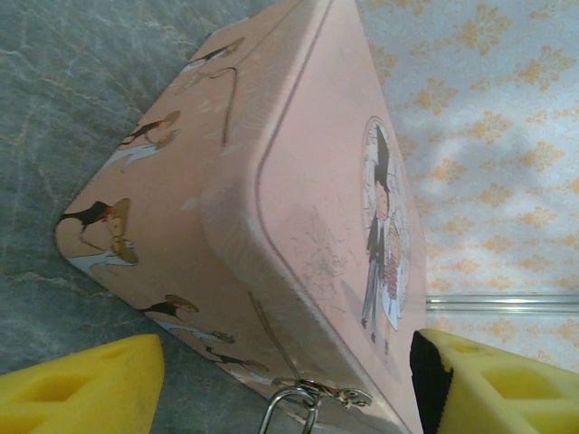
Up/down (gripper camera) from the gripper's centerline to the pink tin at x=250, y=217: Up.
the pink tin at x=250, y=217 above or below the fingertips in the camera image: Above.
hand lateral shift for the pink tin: 1.0 centimetres left.
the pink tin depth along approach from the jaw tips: 0.7 centimetres.
